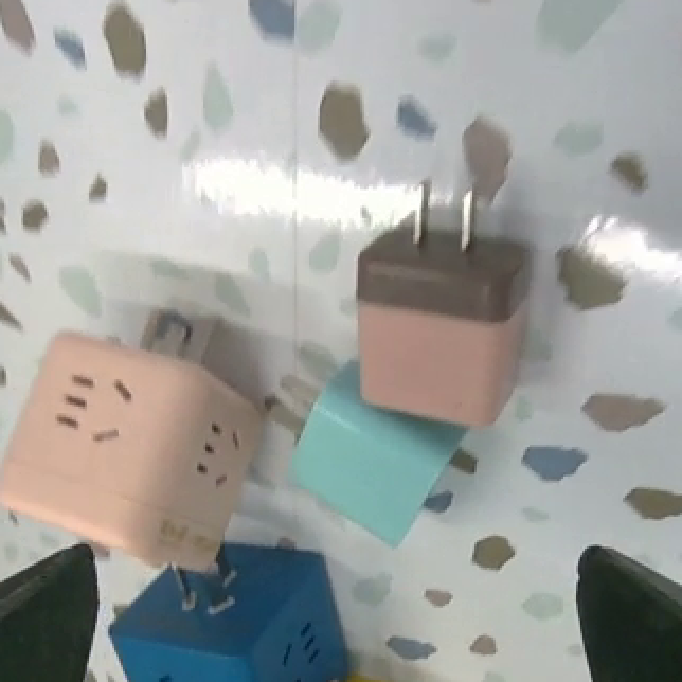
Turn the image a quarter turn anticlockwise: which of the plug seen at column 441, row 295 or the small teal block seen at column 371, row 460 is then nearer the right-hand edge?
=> the small teal block
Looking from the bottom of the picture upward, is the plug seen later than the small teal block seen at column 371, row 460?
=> yes
